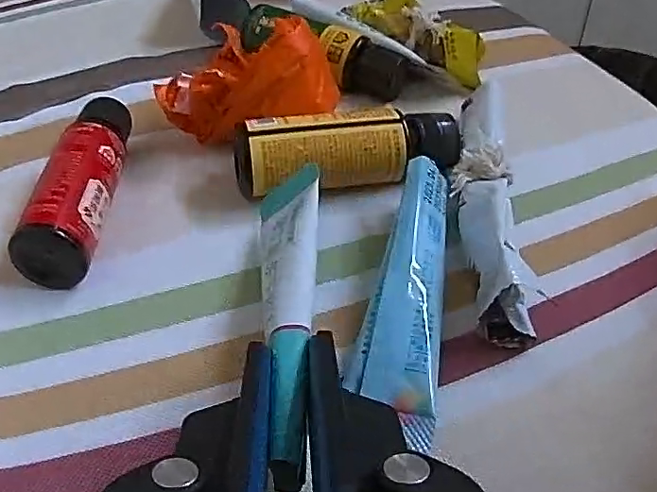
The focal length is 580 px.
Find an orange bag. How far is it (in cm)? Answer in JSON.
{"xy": [287, 76], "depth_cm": 18.2}
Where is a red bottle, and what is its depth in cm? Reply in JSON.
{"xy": [51, 247], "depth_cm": 14.3}
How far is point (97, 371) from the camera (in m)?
0.13
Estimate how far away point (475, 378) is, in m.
0.13
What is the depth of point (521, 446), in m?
0.12
